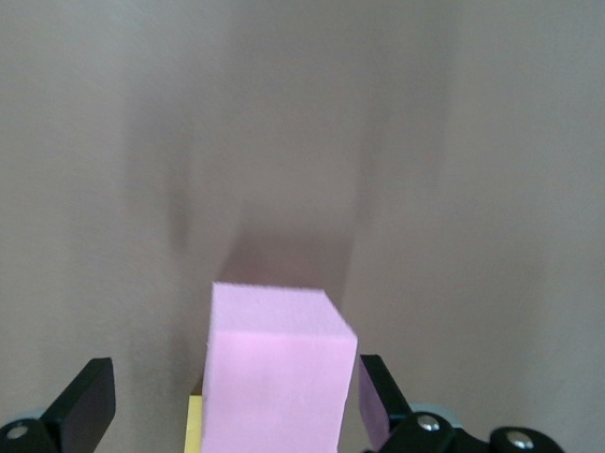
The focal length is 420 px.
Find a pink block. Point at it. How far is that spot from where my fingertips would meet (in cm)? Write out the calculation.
Where the fingertips would meet: at (236, 363), depth ≈ 16.4 cm
Pink block: at (281, 352), depth ≈ 16.3 cm
Forward = object depth - fingertip depth = 16.3 - 16.4 = -0.1 cm
Right of the fingertips ≈ 1.8 cm
Down from the fingertips ≈ -0.5 cm
Straight-line distance = sqrt(forward^2 + right^2 + down^2) = sqrt((-0.1)^2 + 1.8^2 + (-0.5)^2) = 1.9 cm
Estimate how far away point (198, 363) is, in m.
0.225
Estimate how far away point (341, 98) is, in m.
0.212
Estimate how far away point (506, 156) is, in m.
0.227
